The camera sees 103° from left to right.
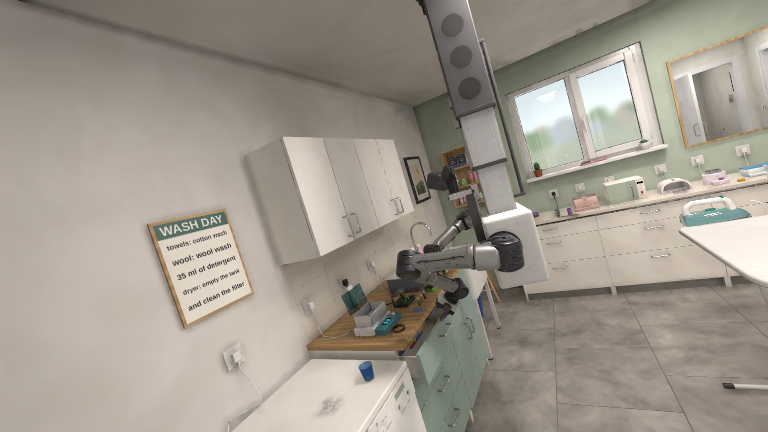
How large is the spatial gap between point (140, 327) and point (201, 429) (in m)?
0.458

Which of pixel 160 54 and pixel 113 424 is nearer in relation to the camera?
pixel 113 424

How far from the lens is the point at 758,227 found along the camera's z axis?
4.933 ft

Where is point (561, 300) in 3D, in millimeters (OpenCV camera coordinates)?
(1812, 863, 3151)

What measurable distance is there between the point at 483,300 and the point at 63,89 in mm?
3779

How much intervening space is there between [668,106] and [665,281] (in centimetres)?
158.5

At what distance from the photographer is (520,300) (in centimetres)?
341.5

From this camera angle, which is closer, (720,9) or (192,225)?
(192,225)

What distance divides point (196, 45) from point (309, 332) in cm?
156.3

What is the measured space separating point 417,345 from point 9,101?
6.011ft

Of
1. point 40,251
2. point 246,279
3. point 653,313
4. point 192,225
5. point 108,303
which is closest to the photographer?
point 40,251

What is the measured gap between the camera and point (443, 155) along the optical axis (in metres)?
3.759

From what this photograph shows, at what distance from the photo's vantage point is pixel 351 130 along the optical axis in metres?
2.555

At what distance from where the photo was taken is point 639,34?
2807 millimetres

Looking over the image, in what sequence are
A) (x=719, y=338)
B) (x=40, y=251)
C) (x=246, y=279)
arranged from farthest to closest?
(x=719, y=338) > (x=246, y=279) > (x=40, y=251)

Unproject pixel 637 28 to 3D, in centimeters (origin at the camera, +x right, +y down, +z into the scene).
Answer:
(230.4, -170.4, 280.5)

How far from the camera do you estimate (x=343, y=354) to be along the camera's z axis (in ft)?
5.098

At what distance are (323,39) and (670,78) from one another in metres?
3.078

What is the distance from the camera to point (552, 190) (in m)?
3.373

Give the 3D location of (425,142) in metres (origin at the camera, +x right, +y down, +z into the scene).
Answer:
(0.528, -0.936, 3.930)

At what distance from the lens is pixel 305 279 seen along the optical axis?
177.3cm

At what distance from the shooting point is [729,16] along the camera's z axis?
8.318 ft

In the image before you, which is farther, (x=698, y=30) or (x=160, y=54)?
(x=698, y=30)
